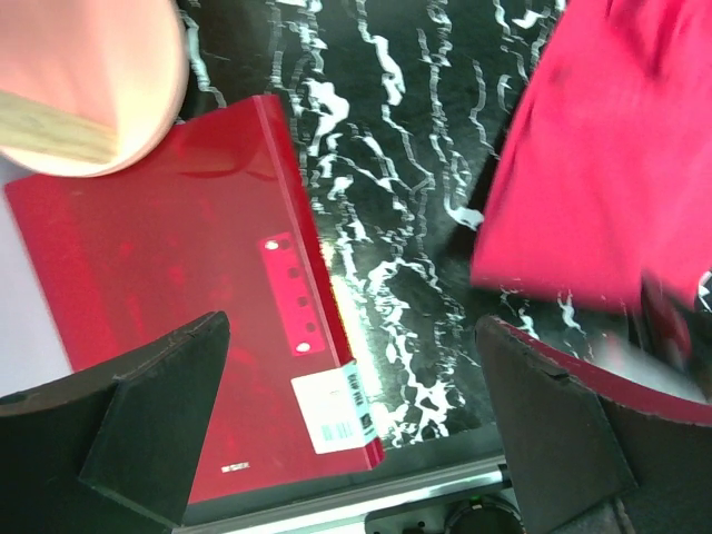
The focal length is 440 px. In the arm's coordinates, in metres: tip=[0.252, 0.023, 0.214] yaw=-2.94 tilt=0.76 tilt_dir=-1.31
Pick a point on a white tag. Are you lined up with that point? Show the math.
White tag: pixel (332, 399)
Where the gripper would land, going straight down: (369, 268)
Gap right in the image ≈ -0.028 m
Gap up in the image ≈ -0.109 m
Image right, in the arm's axes = (cos(yaw), sin(yaw)) = (cos(-2.94), sin(-2.94)) = (-0.980, -0.200)
Image up, in the arm's axes = (-sin(yaw), cos(yaw)) = (0.200, -0.980)
Move = gap right * image right + gap up * image up = -0.028 * (-0.980, -0.200) + (-0.109) * (0.200, -0.980) = (0.006, 0.112) m
New position = tip + move = (0.252, 0.023) + (0.006, 0.112) = (0.258, 0.135) m
Length of the move = sqrt(0.006^2 + 0.112^2) = 0.112 m
Lined up (within 0.02 m)? 0.112 >= 0.02, so no
